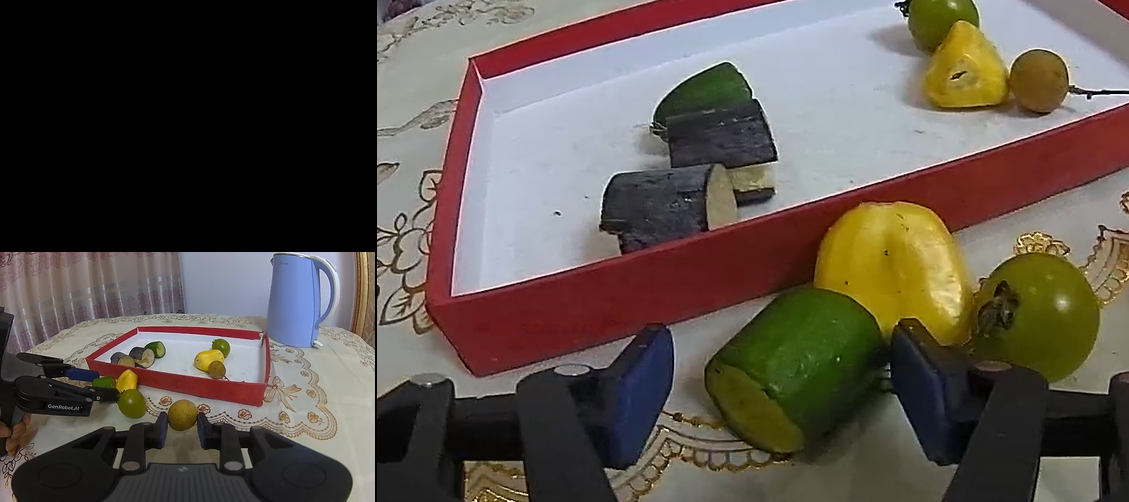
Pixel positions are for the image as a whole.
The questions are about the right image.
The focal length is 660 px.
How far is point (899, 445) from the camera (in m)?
0.157
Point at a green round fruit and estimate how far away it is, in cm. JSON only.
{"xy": [1039, 318], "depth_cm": 15.1}
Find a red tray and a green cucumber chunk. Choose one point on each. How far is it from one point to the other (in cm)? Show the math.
Red tray: pixel (700, 265), depth ≈ 18.5 cm
Green cucumber chunk: pixel (797, 371), depth ≈ 14.6 cm
Gap in the image plane ≈ 3.3 cm
Depth gap = 18.5 - 14.6 = 3.9 cm
Straight-line distance = √(gap in the image plane² + depth gap²) = √(3.3² + 3.9²) = 5.1 cm
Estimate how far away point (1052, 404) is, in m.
0.092
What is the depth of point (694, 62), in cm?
34.2
